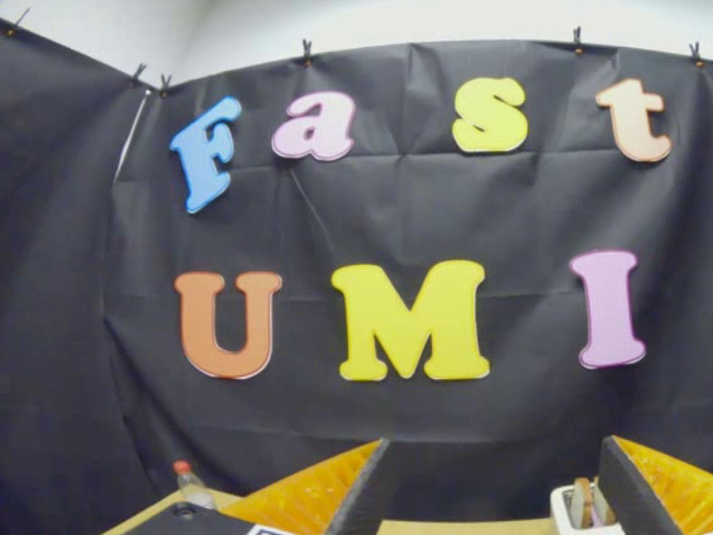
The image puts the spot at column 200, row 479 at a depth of 32.8 inches.
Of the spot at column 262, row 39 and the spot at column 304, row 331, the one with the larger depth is the spot at column 262, row 39.
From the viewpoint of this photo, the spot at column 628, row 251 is 25.6 inches away.
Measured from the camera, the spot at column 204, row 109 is 37.1 inches away.
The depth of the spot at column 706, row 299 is 23.6 inches.
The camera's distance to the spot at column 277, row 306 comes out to 32.7 inches.
